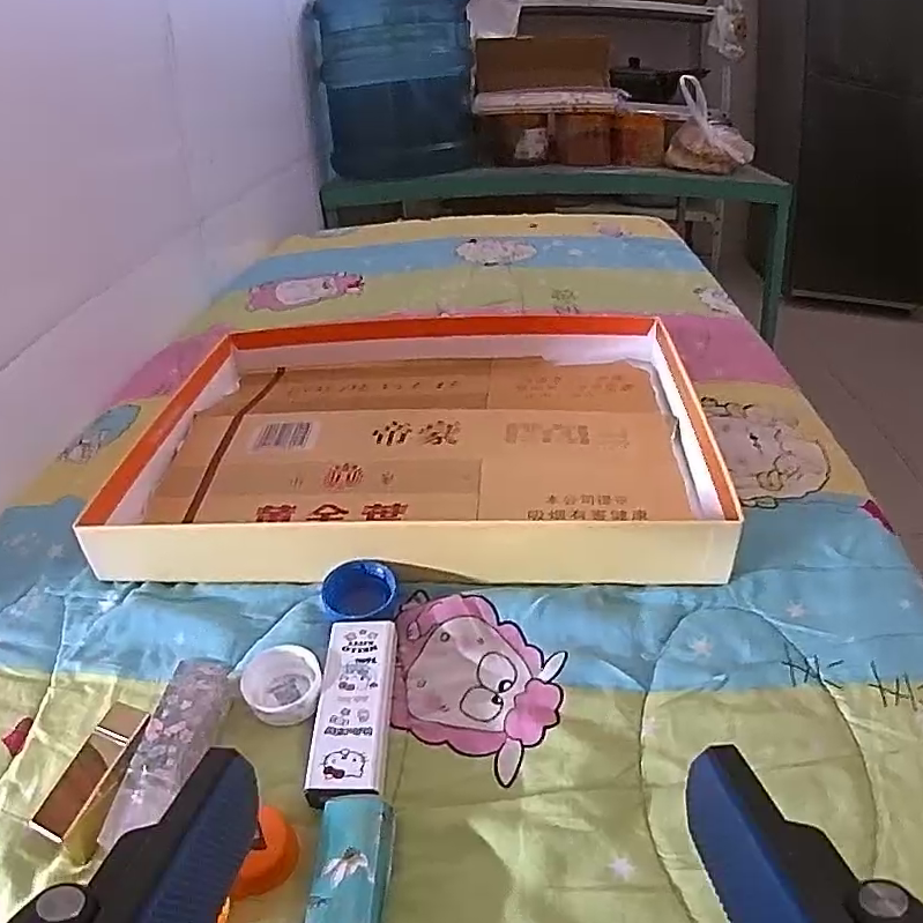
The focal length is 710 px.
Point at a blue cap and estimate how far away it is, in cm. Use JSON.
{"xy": [360, 588], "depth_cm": 29.5}
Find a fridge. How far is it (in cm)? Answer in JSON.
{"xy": [861, 86], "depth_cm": 149.2}
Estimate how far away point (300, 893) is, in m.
0.20
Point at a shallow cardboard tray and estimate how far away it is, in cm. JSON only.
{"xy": [410, 559], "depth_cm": 29.2}
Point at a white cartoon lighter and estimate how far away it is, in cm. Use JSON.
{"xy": [352, 704], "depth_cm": 24.2}
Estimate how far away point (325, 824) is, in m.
0.21
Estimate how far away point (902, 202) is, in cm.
171.2
